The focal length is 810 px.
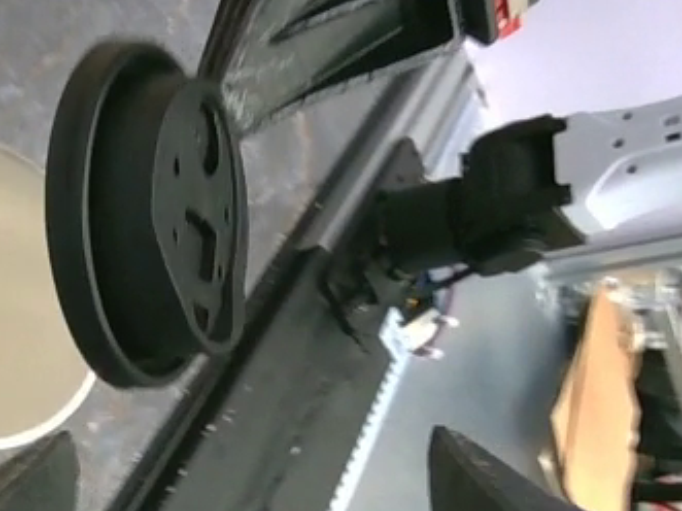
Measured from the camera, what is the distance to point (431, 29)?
0.797ft

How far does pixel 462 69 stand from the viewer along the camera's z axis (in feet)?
2.742

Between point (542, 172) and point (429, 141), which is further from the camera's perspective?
point (429, 141)

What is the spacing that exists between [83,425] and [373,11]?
0.220 meters

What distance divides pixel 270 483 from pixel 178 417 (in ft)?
0.257

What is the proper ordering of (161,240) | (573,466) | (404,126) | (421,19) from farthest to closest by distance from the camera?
1. (573,466)
2. (404,126)
3. (421,19)
4. (161,240)

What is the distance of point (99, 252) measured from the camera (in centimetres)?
17.4

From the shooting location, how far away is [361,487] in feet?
1.753

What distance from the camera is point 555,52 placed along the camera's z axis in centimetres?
82.2

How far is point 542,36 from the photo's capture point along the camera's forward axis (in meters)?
0.817

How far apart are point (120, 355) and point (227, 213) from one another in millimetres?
62

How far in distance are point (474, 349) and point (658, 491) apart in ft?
10.593

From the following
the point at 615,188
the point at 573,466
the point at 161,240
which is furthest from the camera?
the point at 573,466

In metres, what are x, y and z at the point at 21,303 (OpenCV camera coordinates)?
(-0.107, 0.016, 0.262)

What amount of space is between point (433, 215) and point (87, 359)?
413 mm

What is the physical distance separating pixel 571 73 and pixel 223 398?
0.548m

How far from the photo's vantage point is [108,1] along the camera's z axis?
0.418m

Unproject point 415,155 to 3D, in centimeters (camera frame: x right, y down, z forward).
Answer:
(5.9, -8.0, 68.8)

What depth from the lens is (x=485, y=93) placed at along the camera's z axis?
34.39 inches

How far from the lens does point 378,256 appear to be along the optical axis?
585 mm

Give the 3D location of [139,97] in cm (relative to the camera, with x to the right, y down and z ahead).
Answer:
(-4.7, -3.6, 18.9)

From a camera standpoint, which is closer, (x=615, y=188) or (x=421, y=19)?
(x=421, y=19)
